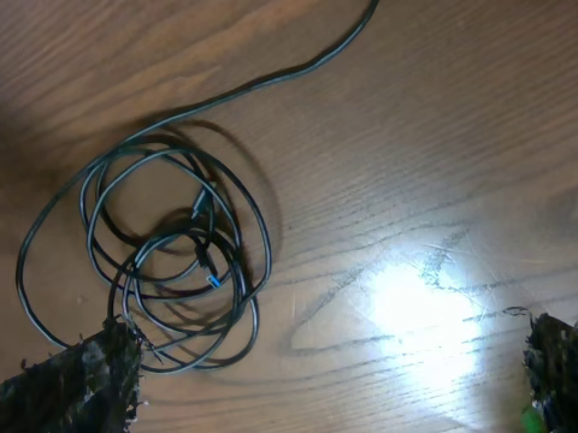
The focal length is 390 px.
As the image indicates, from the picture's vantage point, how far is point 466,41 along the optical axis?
233 millimetres

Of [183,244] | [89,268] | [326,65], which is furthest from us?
[89,268]

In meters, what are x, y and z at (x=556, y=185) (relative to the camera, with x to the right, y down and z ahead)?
(0.173, -0.020, 0.237)

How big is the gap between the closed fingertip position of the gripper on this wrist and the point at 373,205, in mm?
199

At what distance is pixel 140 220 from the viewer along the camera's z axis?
13.94 inches

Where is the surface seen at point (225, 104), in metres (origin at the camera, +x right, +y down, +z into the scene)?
(-0.047, -0.084, 0.298)

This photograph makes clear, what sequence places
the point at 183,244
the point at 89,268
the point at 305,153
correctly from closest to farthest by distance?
1. the point at 305,153
2. the point at 183,244
3. the point at 89,268

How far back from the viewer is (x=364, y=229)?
289 mm

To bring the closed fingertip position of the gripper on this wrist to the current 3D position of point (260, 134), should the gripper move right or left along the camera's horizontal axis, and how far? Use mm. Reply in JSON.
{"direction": "left", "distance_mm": 29}

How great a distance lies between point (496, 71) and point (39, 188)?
1.296 ft

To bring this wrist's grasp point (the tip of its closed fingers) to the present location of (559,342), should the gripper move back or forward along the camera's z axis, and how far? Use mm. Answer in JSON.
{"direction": "back", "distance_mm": 17}

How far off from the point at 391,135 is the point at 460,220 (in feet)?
0.25

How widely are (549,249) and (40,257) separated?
0.45 m

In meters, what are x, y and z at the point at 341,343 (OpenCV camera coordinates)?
(0.044, 0.106, 0.323)

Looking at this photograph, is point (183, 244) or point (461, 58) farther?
point (183, 244)

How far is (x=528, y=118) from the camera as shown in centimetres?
23.3

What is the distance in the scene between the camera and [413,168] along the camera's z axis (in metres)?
0.27

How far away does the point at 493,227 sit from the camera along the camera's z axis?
25.7 cm

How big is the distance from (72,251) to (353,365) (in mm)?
282

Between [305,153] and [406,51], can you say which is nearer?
[406,51]

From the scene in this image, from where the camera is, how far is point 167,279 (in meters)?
0.35

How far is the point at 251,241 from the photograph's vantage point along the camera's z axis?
32.3cm

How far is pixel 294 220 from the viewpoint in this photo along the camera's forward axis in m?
0.30

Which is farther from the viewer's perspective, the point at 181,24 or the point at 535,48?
the point at 181,24

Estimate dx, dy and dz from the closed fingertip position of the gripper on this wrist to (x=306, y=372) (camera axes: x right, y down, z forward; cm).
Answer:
(0.7, 10.2, 24.8)

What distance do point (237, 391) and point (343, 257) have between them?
177mm

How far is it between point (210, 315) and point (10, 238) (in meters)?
0.22
